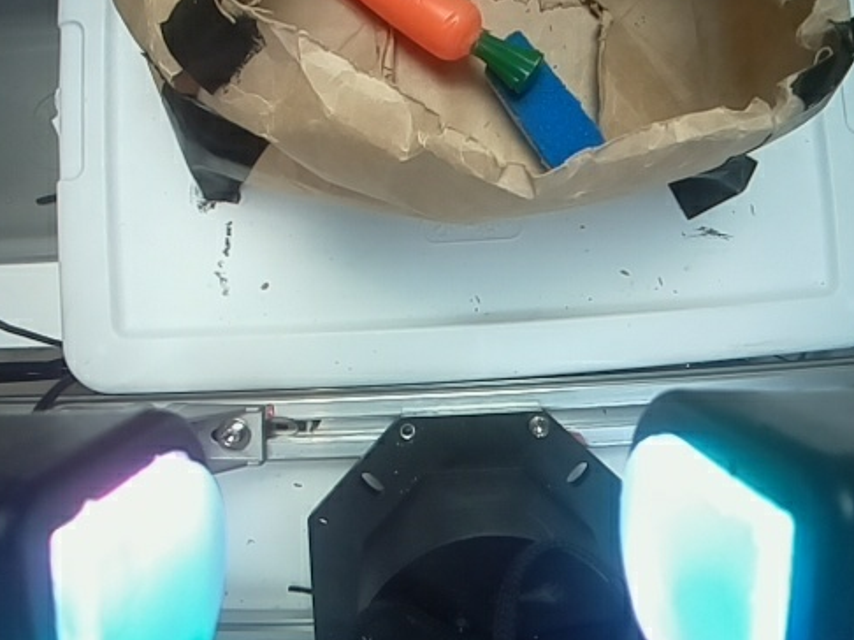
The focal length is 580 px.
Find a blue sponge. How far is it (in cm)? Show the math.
Position in the image: (545, 111)
Edge pixels: (517, 125), (567, 90)
Apparent span = √((567 − 517)² + (125 − 90)²) = 61 px
True span ≈ 2.7 cm
Depth = focal length × true span ÷ apparent span = 580 × 2.7 ÷ 61 = 25.7 cm
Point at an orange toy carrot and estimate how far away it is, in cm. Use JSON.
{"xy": [413, 4], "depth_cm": 26.0}
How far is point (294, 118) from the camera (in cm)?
16.5
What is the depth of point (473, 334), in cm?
27.8
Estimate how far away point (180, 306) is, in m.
0.28
